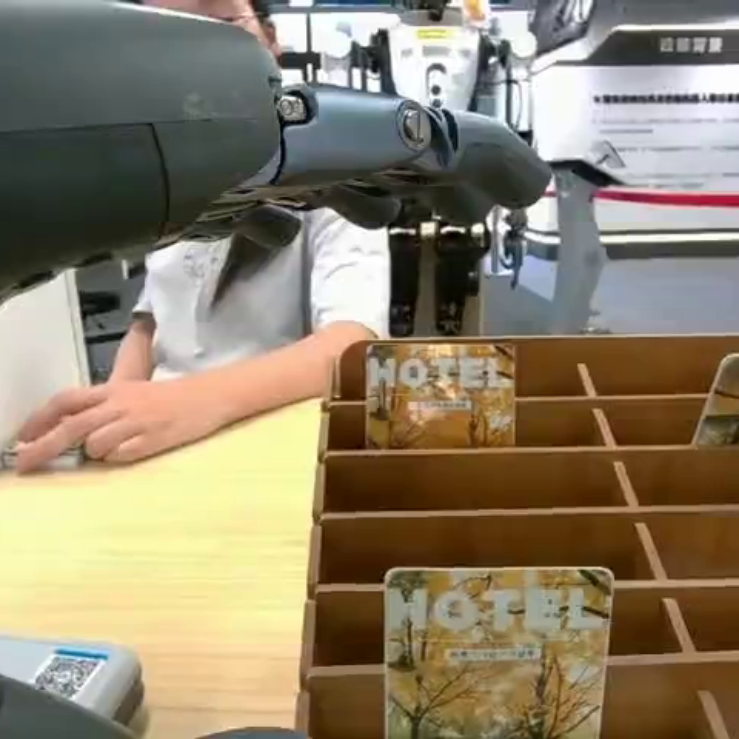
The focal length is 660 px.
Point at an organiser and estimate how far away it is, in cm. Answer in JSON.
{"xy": [639, 478], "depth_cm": 22.5}
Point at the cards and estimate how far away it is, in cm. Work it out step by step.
Location: (441, 396)
Endpoints: (367, 394), (514, 394)
Span in pixels = 514 − 367 = 147 px
Physical span ≈ 5.4 cm
Depth = focal length × physical span / span in pixels = 660 × 5.4 / 147 = 24.2 cm
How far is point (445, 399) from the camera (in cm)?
23.9
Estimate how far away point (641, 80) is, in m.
4.986
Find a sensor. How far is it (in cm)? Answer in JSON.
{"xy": [45, 670], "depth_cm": 24.4}
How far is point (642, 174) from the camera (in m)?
5.157
